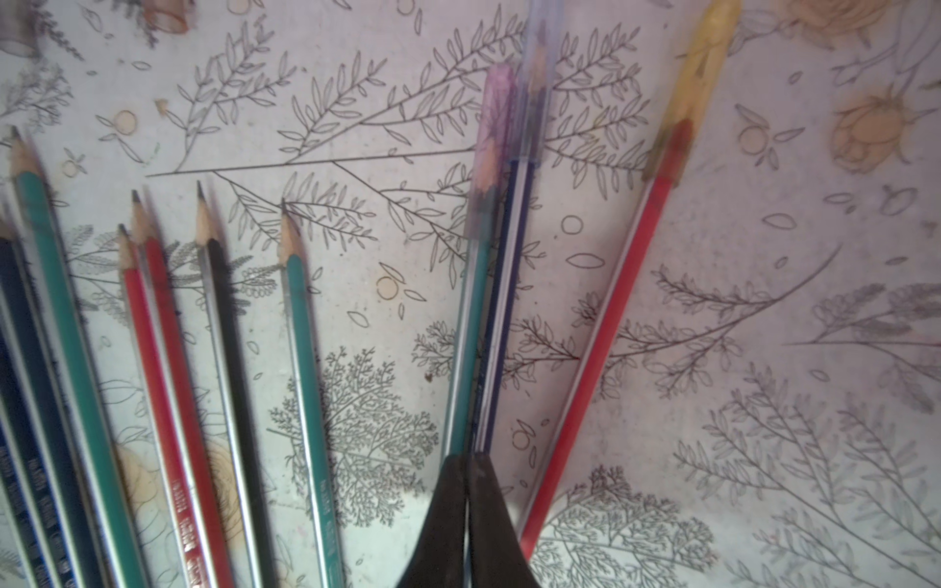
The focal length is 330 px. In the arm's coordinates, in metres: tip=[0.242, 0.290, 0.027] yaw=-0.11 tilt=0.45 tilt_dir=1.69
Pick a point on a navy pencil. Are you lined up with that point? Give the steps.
Navy pencil: at (504, 306)
Going straight down, the gripper lands at: (472, 448)
Gap right in the image: about 0.010 m
Gap up in the image: about 0.045 m
Image right, in the arm's axes = (cos(yaw), sin(yaw)) = (cos(-0.11), sin(-0.11)) = (0.994, -0.110)
Image up, in the arm's axes = (-sin(yaw), cos(yaw)) = (0.110, 0.994)
Move = gap right * image right + gap up * image up = 0.010 * (0.994, -0.110) + 0.045 * (0.110, 0.994) = (0.015, 0.044) m
Goal = tip + move = (0.242, 0.290) + (0.015, 0.044) = (0.257, 0.334) m
Distance to move = sqrt(0.015^2 + 0.044^2) = 0.046 m
Lined up (within 0.02 m)? 0.046 >= 0.02, so no
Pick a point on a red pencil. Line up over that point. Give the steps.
Red pencil: at (601, 345)
Going straight down, the gripper lands at: (472, 448)
Gap right in the image: about 0.039 m
Gap up in the image: about 0.035 m
Image right, in the arm's axes = (cos(yaw), sin(yaw)) = (cos(-0.11), sin(-0.11)) = (0.994, -0.110)
Image up, in the arm's axes = (-sin(yaw), cos(yaw)) = (0.110, 0.994)
Move = gap right * image right + gap up * image up = 0.039 * (0.994, -0.110) + 0.035 * (0.110, 0.994) = (0.043, 0.030) m
Goal = tip + move = (0.242, 0.290) + (0.043, 0.030) = (0.285, 0.320) m
Distance to move = sqrt(0.043^2 + 0.030^2) = 0.052 m
Lined up before the move (within 0.02 m)? 0.052 >= 0.02, so no
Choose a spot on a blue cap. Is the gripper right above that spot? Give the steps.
Blue cap: at (535, 76)
Going straight down, the gripper lands at: (472, 448)
Gap right in the image: about 0.019 m
Gap up in the image: about 0.112 m
Image right, in the arm's axes = (cos(yaw), sin(yaw)) = (cos(-0.11), sin(-0.11)) = (0.994, -0.110)
Image up, in the arm's axes = (-sin(yaw), cos(yaw)) = (0.110, 0.994)
Move = gap right * image right + gap up * image up = 0.019 * (0.994, -0.110) + 0.112 * (0.110, 0.994) = (0.031, 0.109) m
Goal = tip + move = (0.242, 0.290) + (0.031, 0.109) = (0.273, 0.399) m
Distance to move = sqrt(0.031^2 + 0.109^2) = 0.113 m
Lined up (within 0.02 m)? 0.113 >= 0.02, so no
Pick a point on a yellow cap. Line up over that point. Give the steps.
Yellow cap: at (702, 66)
Going straight down, the gripper lands at: (472, 448)
Gap right in the image: about 0.066 m
Gap up in the image: about 0.111 m
Image right, in the arm's axes = (cos(yaw), sin(yaw)) = (cos(-0.11), sin(-0.11)) = (0.994, -0.110)
Image up, in the arm's axes = (-sin(yaw), cos(yaw)) = (0.110, 0.994)
Move = gap right * image right + gap up * image up = 0.066 * (0.994, -0.110) + 0.111 * (0.110, 0.994) = (0.078, 0.103) m
Goal = tip + move = (0.242, 0.290) + (0.078, 0.103) = (0.320, 0.393) m
Distance to move = sqrt(0.078^2 + 0.103^2) = 0.129 m
Lined up before the move (within 0.02 m)? 0.129 >= 0.02, so no
